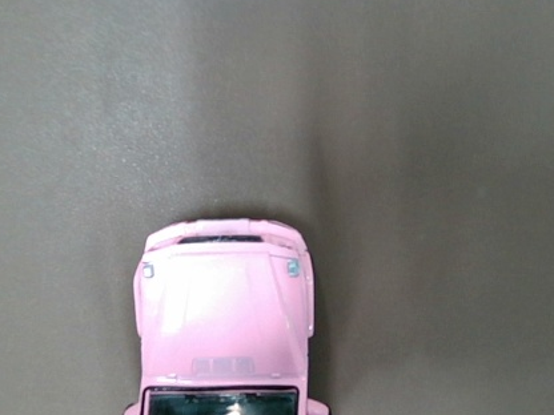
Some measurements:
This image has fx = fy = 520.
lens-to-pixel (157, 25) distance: 16 cm
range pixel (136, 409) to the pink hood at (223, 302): 5 cm
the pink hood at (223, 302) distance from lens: 13 cm
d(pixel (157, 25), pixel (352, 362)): 12 cm
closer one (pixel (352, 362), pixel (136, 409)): Pixel (136, 409)
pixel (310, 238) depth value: 17 cm
